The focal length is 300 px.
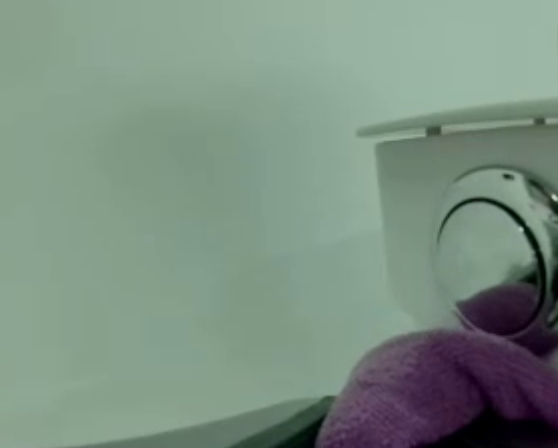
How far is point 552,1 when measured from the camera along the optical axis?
413 mm

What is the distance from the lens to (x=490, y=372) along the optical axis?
0.211 feet

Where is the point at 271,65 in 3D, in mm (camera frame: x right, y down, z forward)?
(-15, -182, 340)

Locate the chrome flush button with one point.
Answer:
[514,248]

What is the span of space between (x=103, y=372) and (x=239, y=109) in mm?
343

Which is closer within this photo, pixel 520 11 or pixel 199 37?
pixel 199 37

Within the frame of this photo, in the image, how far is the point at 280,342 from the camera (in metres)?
0.378

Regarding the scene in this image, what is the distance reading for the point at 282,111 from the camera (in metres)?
0.348

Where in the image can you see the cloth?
(398,440)

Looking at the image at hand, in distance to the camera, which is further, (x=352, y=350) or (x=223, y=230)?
(x=352, y=350)

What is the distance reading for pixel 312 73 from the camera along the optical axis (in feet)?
1.145

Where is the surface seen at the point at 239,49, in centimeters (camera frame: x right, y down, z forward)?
(-5.2, -19.5, 33.1)

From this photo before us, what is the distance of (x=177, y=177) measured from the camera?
0.336 meters

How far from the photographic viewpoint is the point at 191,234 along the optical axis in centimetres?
34.5

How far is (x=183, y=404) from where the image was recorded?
1.189 feet

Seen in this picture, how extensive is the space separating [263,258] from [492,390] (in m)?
0.310

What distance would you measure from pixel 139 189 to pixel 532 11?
0.752m

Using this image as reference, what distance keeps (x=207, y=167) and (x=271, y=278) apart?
14.5cm

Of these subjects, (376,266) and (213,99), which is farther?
(376,266)
